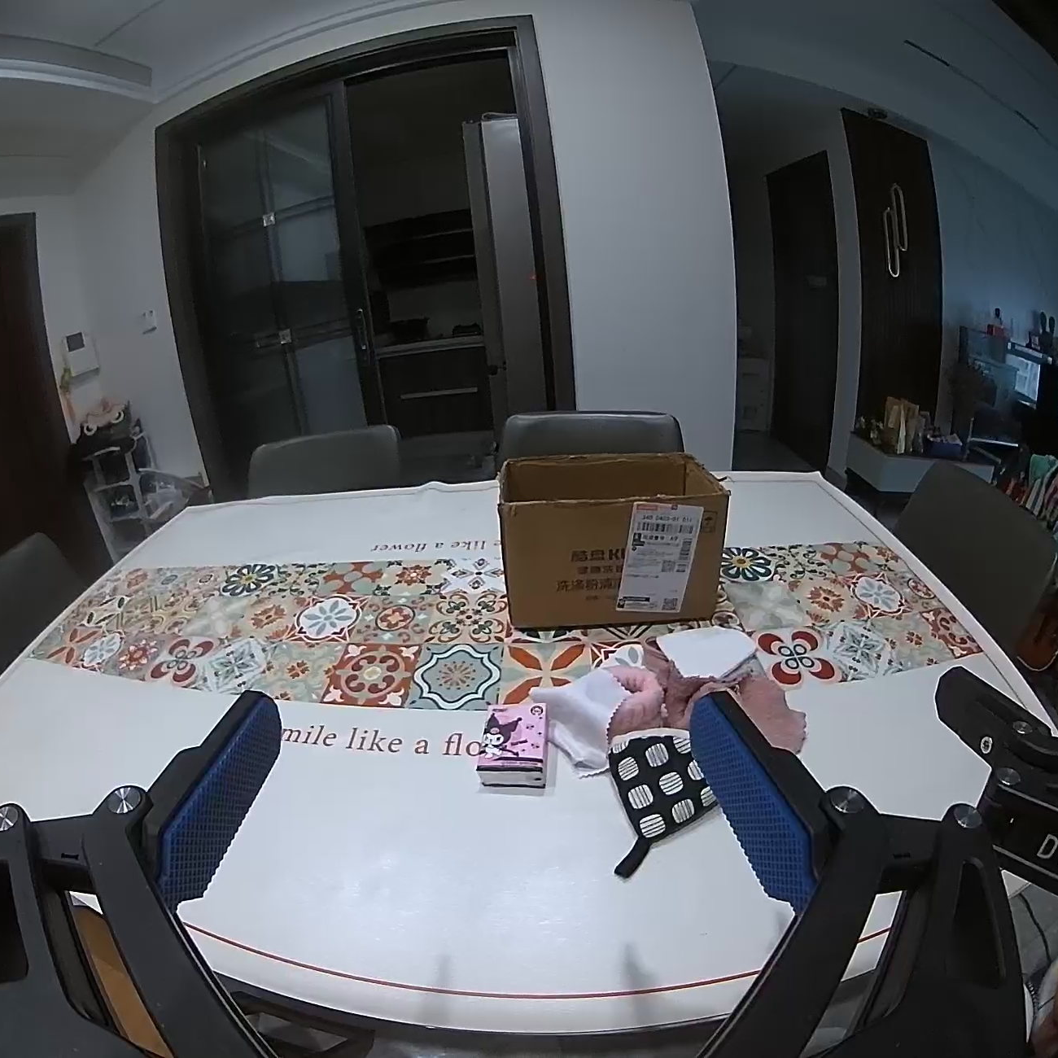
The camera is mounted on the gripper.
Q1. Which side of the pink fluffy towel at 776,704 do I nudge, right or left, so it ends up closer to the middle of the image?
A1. right

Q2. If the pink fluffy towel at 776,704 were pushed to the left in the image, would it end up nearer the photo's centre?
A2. yes

